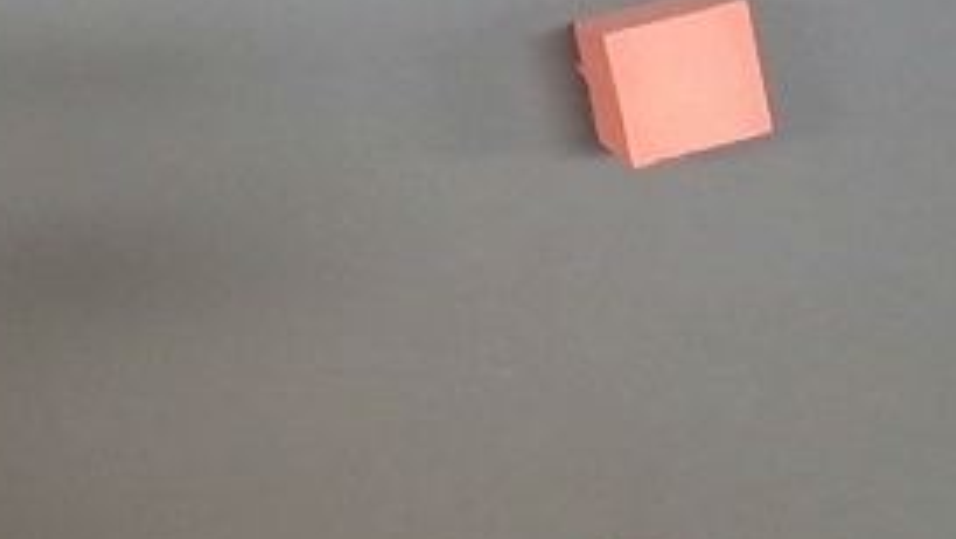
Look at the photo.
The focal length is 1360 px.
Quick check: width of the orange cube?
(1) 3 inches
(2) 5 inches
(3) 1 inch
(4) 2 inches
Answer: (1)
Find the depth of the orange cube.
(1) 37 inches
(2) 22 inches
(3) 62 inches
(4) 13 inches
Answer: (2)
